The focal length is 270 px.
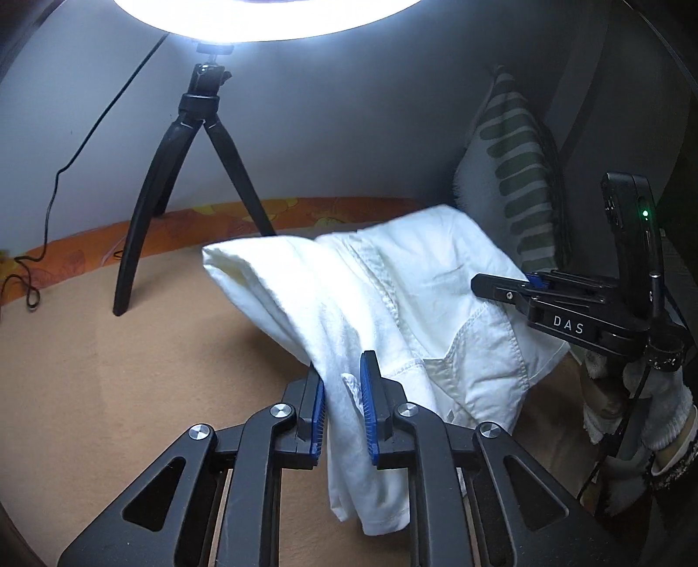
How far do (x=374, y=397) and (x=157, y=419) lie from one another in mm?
143

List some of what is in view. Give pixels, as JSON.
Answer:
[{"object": "white shirt", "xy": [393, 305]}, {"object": "tan bed", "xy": [109, 371]}]

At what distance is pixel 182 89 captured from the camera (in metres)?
0.175

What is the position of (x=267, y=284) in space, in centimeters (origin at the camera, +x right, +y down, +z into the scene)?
(-3.4, -0.2, 11.9)

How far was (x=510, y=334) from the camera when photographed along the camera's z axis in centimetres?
17.3

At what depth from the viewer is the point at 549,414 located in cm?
21.8

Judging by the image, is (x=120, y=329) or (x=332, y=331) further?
(x=120, y=329)

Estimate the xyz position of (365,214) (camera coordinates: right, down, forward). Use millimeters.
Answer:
(36, -118, 414)

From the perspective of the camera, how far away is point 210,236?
0.861ft

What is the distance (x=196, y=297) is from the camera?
203 millimetres

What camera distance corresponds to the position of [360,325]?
13.8 centimetres

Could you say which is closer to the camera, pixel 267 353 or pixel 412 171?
pixel 267 353

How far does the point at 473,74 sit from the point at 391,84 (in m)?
0.222

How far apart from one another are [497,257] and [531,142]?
0.423 meters

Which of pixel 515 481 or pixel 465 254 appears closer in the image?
pixel 515 481

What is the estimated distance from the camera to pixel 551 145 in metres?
0.538

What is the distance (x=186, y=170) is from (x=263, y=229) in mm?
138

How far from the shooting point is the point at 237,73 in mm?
202
